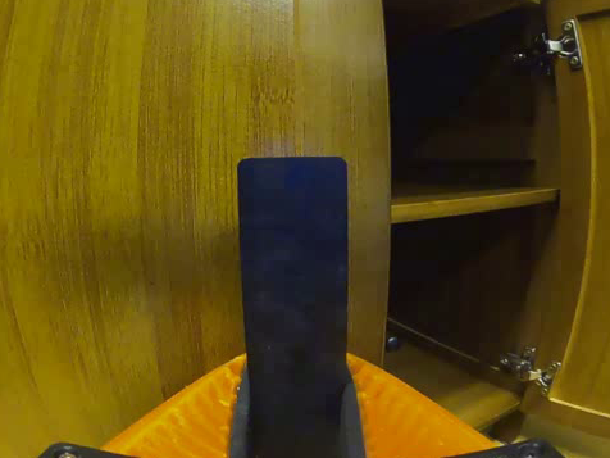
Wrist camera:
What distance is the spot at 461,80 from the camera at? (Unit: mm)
451

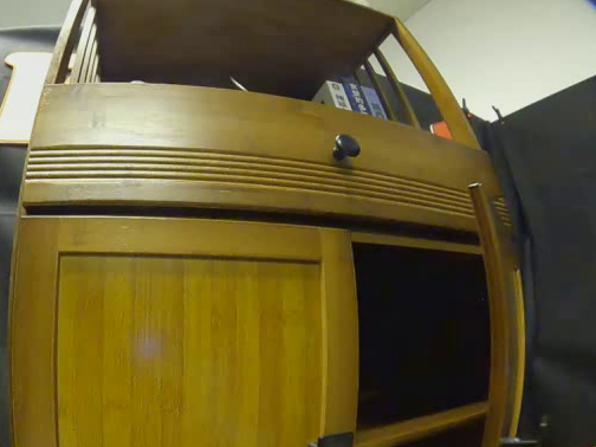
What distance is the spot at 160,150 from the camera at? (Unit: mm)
296

